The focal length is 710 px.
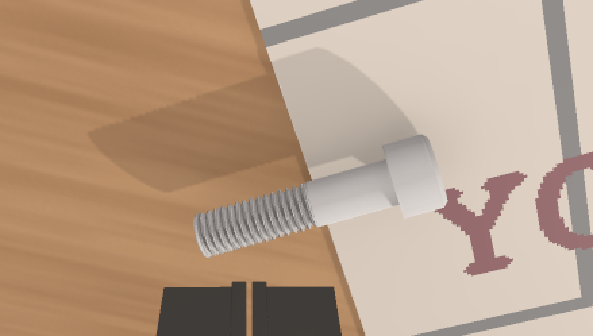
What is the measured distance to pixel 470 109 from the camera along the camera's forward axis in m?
0.148

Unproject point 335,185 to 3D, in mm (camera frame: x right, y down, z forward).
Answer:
(8, 3, 145)

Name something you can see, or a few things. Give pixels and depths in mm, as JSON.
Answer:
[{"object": "bolt", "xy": [330, 200], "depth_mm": 145}]

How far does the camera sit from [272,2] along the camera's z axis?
0.439 ft

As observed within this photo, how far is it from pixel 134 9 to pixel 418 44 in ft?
0.182

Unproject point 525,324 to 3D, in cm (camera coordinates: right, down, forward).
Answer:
(5.7, 3.9, 18.2)

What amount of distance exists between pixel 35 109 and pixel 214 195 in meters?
0.042

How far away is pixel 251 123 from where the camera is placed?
15.0 centimetres

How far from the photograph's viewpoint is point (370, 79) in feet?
0.471

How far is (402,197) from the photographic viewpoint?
141 mm

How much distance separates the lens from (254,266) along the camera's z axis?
0.561 feet

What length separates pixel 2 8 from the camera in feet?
0.438

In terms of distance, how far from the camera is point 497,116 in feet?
0.491
